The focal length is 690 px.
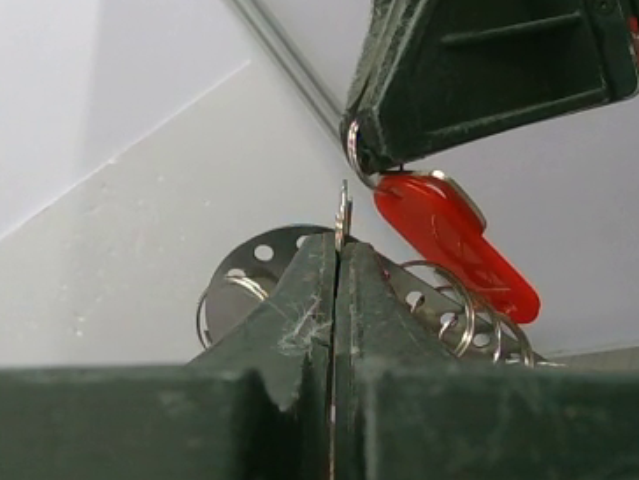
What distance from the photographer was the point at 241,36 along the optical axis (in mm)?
923

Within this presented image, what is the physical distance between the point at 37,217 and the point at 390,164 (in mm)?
649

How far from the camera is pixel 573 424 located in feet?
0.111

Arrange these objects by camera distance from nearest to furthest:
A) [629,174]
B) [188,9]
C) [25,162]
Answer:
[25,162] → [629,174] → [188,9]

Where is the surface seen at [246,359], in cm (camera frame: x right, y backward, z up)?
(-0.9, -8.5, -1.4)

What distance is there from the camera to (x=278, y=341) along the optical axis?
0.091m

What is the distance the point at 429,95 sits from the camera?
0.149 meters

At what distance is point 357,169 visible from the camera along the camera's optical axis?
0.473 feet

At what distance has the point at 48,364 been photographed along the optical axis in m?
0.693

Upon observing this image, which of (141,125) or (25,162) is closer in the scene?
(25,162)

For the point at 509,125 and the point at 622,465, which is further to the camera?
the point at 509,125

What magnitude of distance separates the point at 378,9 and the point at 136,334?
0.641 m

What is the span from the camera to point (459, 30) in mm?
160

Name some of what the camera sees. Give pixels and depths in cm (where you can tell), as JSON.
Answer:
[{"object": "holed silver plate", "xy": [239, 276]}, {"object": "thin silver key", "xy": [343, 211]}, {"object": "small wire keyring", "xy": [353, 130]}, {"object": "red tag", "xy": [457, 248], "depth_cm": 15.2}]

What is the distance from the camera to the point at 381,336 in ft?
0.302

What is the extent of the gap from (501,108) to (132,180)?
26.44 inches

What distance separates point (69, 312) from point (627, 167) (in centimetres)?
63.2

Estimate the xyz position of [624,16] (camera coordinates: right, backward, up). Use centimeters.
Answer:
(8.1, -17.4, 5.9)
